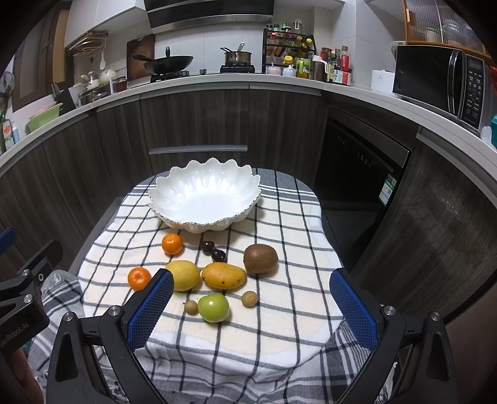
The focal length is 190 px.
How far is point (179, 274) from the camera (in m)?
0.286
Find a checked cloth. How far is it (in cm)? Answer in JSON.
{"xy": [290, 348], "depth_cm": 23.8}
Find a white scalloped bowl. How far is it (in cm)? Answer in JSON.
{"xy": [209, 195], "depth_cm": 53.3}
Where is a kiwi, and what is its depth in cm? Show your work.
Location: (259, 257)
Opposite edges: (243, 258), (277, 258)
Span in pixels = 277 - 243 = 34 px
True span ≈ 6.1 cm
Distance = focal length × true span / span in pixels = 190 × 6.1 / 34 = 34.1 cm
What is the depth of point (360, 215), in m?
0.604
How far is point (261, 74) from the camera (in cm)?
72.4
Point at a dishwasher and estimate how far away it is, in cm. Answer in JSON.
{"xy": [361, 167], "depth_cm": 57.7}
